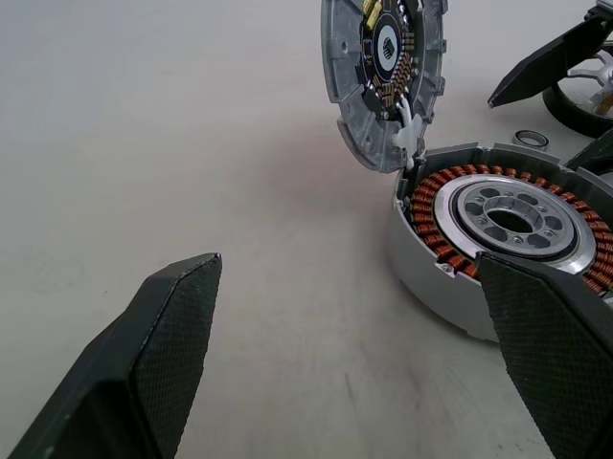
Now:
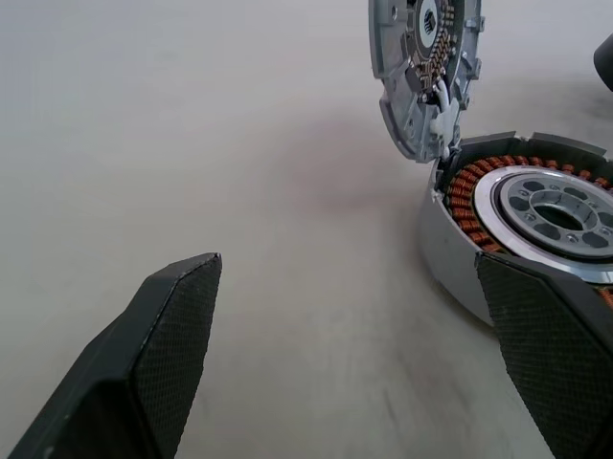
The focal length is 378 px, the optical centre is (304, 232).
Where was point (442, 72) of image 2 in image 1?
[405, 90]
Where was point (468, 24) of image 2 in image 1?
[429, 47]
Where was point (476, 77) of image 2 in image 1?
[440, 93]
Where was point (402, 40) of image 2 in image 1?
[359, 67]
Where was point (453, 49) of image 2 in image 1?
[415, 70]
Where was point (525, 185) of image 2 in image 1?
[482, 191]
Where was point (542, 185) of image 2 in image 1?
[498, 191]
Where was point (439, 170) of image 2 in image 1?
[404, 179]
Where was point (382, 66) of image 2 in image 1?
[337, 92]
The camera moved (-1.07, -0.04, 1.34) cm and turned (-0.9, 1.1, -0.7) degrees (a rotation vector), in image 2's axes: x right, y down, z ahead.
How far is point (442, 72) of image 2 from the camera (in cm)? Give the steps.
Match in image 1: (405, 90)
Lens distortion: small
Without the rotation = (405, 90) rotated by (0.9, -1.1, 0.7) degrees = (400, 85)
Shift in x = 400 - 442 = -42 px
Pixels from centre = 400 - 304 = 96 px
Depth = (focal length * move right - pixels from centre * move ahead) / shift = (378 * (-1.07) - 96 * 1.34) / (-42) = (-404.46 - 128.64) / (-42) = -533.1 / (-42) = 12.7 cm
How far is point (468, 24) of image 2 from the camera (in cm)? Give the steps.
Match in image 1: (429, 47)
Lens distortion: small
Without the rotation = (429, 47) rotated by (0.9, -1.1, 0.7) degrees = (424, 42)
Shift in x = 424 - 468 = -44 px
Pixels from centre = 424 - 304 = 120 px
Depth = (focal length * move right - pixels from centre * move ahead) / shift = (378 * (-1.07) - 120 * 1.34) / (-44) = (-404.46 - 160.8) / (-44) = -565.26 / (-44) = 12.8 cm
